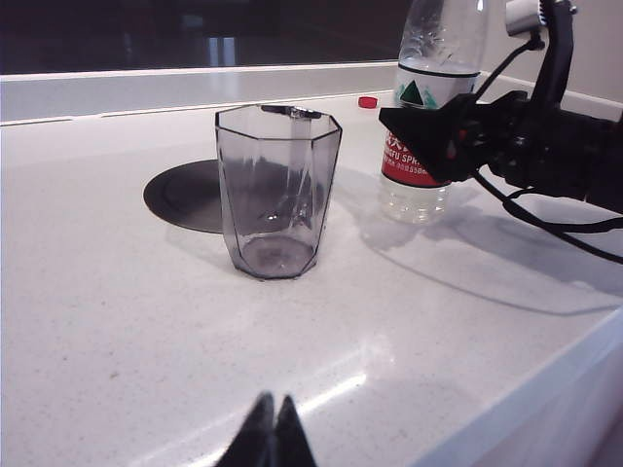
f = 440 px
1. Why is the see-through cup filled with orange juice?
It isn't; the cup is empty.
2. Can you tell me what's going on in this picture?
A black robot gripper is holding a plastic bottle on a white counter, near an empty tinted cup, a dark round disc and a small red cap.
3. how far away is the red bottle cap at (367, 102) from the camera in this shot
It's roughly 756 mm from the lens.
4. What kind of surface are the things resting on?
A glossy white countertop.
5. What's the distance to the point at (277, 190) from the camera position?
Its depth is about 270 mm.
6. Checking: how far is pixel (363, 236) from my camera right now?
Approximately 368 mm.
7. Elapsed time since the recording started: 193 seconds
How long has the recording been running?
The recording has been running for 193 seconds.
